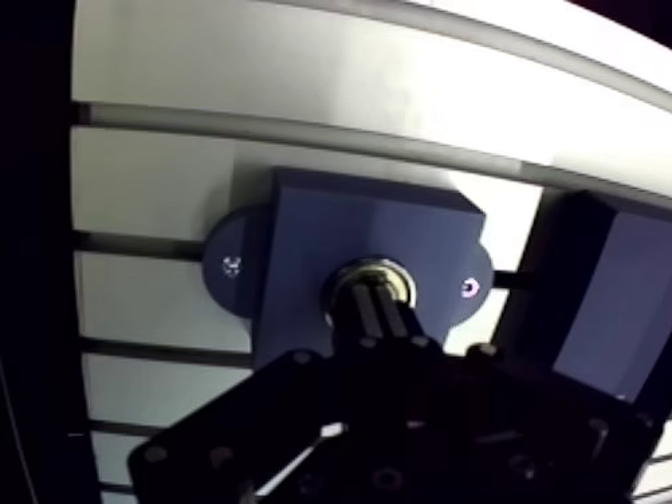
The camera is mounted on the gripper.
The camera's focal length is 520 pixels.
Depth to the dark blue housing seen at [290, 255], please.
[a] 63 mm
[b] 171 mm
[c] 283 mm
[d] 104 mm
b

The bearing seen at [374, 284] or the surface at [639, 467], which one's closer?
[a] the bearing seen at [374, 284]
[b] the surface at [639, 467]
b

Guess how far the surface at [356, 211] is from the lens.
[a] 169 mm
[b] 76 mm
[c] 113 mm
a

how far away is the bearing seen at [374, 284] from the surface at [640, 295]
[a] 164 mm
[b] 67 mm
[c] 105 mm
a

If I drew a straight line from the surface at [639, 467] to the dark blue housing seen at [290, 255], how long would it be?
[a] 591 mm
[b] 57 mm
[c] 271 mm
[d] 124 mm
d

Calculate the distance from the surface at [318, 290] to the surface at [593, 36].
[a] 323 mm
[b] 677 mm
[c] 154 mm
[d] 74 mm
c

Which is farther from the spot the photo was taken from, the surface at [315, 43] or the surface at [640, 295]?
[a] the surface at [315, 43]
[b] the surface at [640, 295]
b

